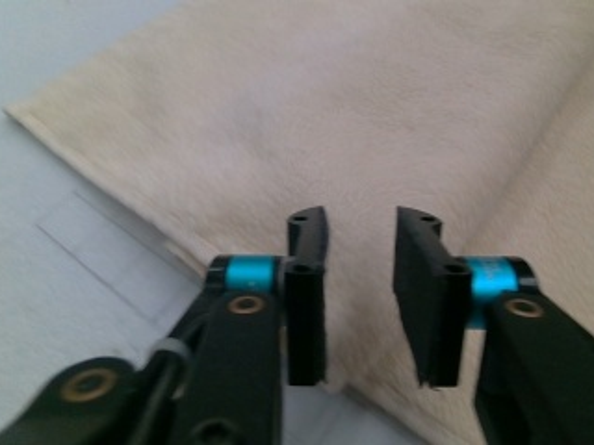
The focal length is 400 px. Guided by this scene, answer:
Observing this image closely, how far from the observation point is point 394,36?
227 mm

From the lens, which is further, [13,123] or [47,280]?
[13,123]

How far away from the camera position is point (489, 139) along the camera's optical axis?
0.587 feet

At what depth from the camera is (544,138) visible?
0.618ft

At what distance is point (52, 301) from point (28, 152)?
0.266 ft

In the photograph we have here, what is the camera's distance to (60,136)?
19.9 centimetres

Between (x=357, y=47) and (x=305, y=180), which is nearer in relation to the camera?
(x=305, y=180)

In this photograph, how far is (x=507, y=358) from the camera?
0.200 feet

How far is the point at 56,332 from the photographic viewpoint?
14.8 centimetres

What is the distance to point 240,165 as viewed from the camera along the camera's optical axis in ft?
0.608

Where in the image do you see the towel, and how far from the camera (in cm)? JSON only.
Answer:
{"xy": [299, 119], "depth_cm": 19.8}

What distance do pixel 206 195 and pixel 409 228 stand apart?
0.349 ft

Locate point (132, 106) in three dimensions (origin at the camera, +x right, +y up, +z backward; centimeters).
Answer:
(-8.3, 5.9, -20.8)

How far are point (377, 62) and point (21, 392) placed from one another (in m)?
0.212

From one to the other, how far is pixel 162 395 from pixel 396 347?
0.327ft

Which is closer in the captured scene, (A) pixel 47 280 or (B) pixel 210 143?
(A) pixel 47 280

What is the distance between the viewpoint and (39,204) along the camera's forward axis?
17.8 centimetres

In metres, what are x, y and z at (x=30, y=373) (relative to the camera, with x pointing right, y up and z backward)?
(-0.090, -0.051, -0.141)
